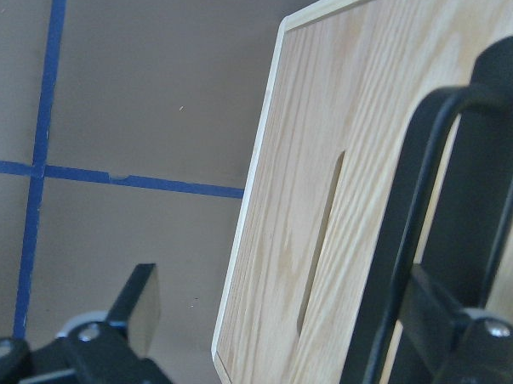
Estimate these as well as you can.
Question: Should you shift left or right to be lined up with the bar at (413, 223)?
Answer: right

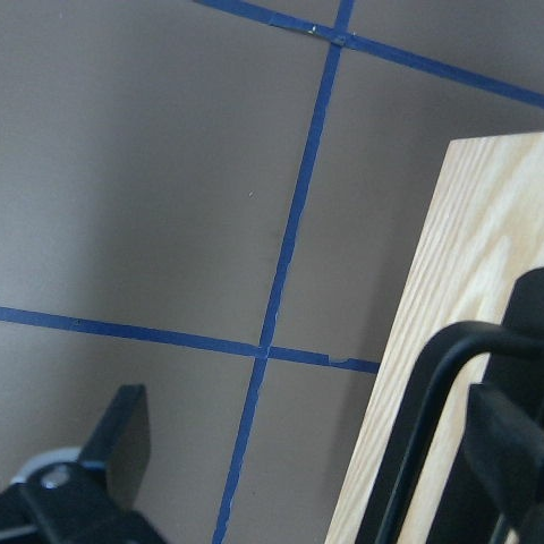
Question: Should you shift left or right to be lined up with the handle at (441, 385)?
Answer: right

